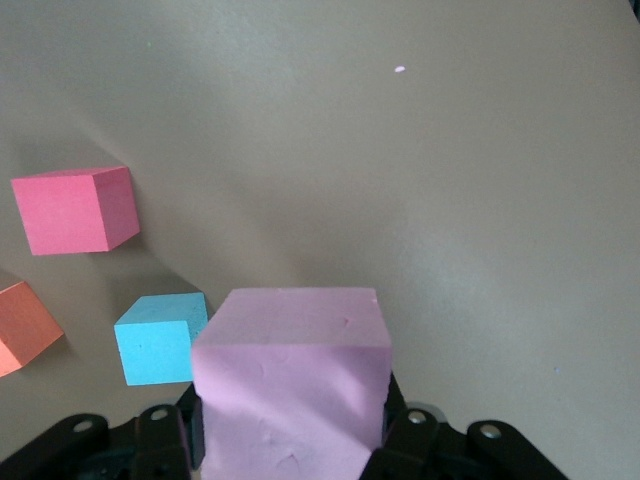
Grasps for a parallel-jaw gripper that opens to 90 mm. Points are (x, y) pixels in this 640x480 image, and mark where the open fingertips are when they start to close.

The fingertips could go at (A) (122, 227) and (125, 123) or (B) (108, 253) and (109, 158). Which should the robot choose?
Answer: B

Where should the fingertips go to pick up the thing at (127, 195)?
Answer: [[86, 256], [88, 157]]

